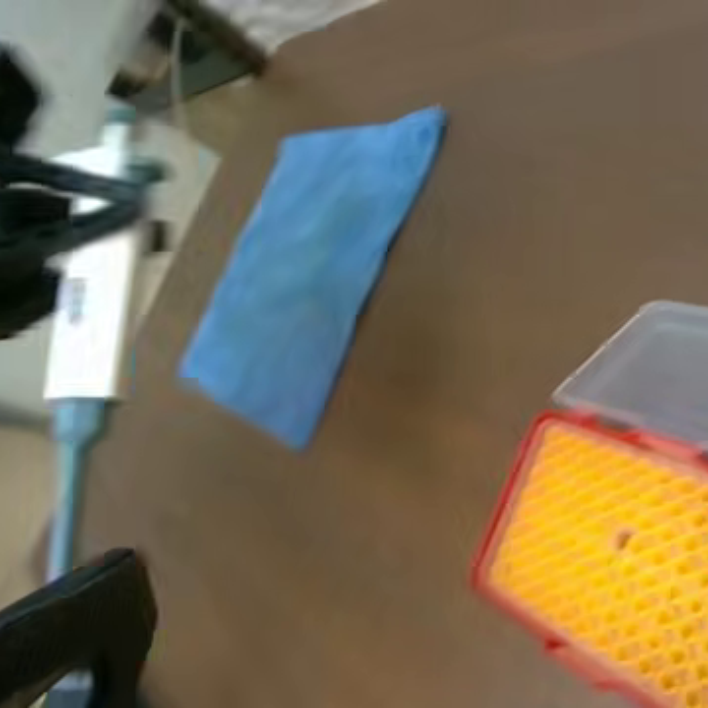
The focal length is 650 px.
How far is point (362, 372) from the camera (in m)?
0.497
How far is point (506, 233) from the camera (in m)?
0.445
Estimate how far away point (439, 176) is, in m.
0.524
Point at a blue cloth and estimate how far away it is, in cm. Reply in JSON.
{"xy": [274, 335], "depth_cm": 61.3}
